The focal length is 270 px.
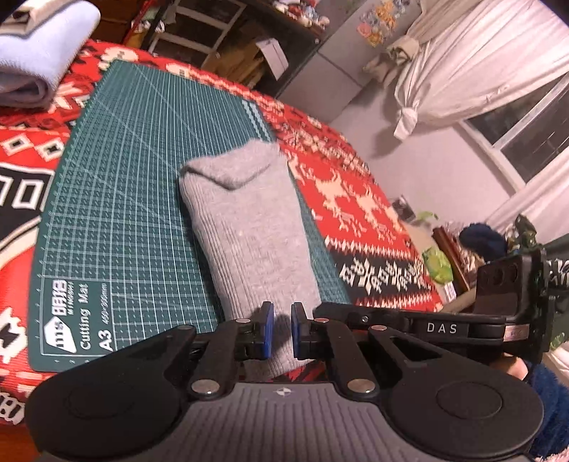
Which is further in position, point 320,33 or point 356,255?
point 320,33

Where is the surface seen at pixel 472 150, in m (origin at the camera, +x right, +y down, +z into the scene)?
(1.108, -0.574, 1.193)

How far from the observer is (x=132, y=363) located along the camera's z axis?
6.0 cm

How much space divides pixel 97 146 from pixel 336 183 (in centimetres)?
39.6

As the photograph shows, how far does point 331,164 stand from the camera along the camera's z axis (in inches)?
20.71

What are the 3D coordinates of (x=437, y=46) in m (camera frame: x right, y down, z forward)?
(1.034, -1.362, 1.158)

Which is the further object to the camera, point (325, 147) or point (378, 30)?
point (378, 30)

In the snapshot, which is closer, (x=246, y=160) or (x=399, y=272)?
(x=246, y=160)

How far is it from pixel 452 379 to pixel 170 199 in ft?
0.78

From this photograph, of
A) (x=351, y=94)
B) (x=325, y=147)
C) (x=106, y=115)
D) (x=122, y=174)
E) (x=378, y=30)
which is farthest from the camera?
(x=351, y=94)

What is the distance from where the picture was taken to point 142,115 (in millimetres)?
259

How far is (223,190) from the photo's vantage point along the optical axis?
221 millimetres

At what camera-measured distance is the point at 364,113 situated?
1.73m

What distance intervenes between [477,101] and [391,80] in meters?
0.62

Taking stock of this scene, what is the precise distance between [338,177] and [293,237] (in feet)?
1.03

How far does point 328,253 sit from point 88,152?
0.964 feet

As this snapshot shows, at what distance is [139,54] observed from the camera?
342mm

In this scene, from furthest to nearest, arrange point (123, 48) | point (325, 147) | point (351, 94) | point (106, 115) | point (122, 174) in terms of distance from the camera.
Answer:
point (351, 94) → point (325, 147) → point (123, 48) → point (106, 115) → point (122, 174)

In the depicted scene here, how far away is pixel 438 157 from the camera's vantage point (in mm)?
1348

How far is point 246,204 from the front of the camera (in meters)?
0.22

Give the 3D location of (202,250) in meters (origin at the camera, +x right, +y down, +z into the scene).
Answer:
(-0.069, 0.001, 0.215)

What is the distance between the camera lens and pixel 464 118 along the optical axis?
1.15 meters

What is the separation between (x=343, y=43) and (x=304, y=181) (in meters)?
1.55
